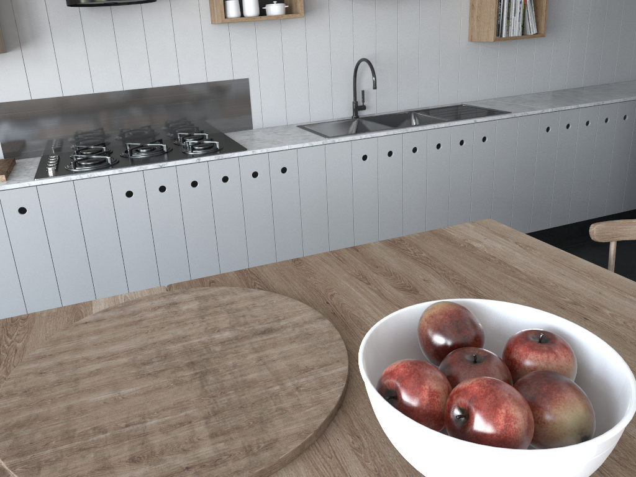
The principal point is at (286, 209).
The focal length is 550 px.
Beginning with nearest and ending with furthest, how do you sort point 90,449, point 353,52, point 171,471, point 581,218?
point 171,471 < point 90,449 < point 353,52 < point 581,218

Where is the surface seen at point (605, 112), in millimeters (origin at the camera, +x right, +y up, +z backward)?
(1972, 600, -3396)

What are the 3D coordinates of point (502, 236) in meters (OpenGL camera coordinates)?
(0.57, -0.07, -1.46)

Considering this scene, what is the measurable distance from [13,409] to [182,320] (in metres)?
0.34

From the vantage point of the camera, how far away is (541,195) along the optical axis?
3.41 metres

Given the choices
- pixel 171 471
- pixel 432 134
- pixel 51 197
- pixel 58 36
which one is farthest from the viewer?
pixel 432 134

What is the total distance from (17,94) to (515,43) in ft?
10.2

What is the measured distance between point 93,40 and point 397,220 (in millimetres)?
1895

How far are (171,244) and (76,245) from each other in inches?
17.0

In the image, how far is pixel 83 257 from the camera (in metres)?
2.56

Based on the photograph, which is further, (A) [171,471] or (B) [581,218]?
(B) [581,218]

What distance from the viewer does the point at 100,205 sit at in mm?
2520

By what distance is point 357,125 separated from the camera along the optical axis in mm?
3340

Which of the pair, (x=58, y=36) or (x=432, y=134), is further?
(x=432, y=134)

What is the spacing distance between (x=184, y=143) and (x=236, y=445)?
2.30 meters

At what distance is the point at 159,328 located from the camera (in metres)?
1.08

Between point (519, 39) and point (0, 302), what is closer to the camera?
point (0, 302)

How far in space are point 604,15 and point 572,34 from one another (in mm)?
292

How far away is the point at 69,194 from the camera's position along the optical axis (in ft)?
8.07

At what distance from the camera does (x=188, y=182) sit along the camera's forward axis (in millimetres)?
2629

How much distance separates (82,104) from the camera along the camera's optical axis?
290 centimetres

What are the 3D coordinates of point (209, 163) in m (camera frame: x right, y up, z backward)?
(-0.37, 0.22, -2.64)

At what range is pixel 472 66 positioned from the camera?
3.64 m
